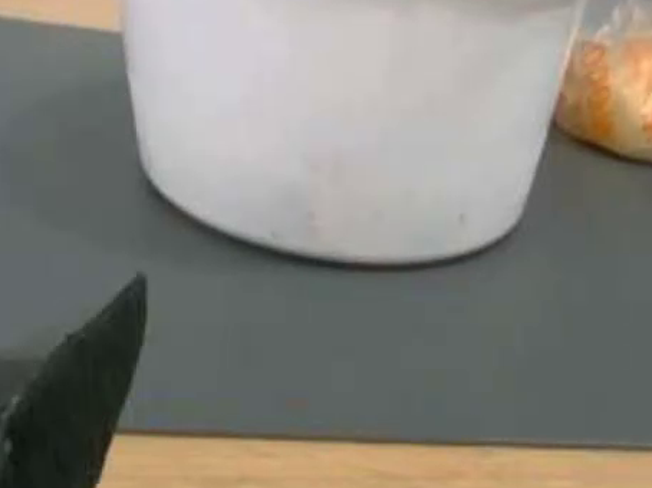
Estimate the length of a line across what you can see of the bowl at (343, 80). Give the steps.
True span ≈ 18.3 cm
Edges: (122, 48), (552, 112)
Span in the image = √((552 − 122)² + (112 − 48)²) = 435 px
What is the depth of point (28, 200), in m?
0.300
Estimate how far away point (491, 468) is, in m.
0.215
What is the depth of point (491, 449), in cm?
22.2
